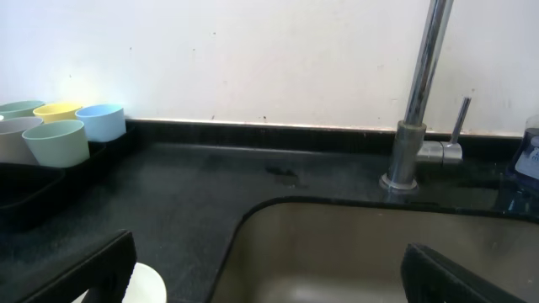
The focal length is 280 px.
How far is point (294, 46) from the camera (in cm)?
45.4
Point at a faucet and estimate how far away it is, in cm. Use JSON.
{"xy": [414, 150], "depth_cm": 38.4}
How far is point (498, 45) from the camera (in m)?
0.41
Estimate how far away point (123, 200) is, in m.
0.40
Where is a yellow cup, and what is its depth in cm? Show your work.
Position in the image: (56, 112)
Edge pixels: (35, 115), (77, 109)
Apparent span = √((77 - 35)² + (115 - 109)²) = 42 px
Physical span ≈ 7.5 cm
Depth = focal length × physical span / apparent span = 280 × 7.5 / 42 = 50.0 cm
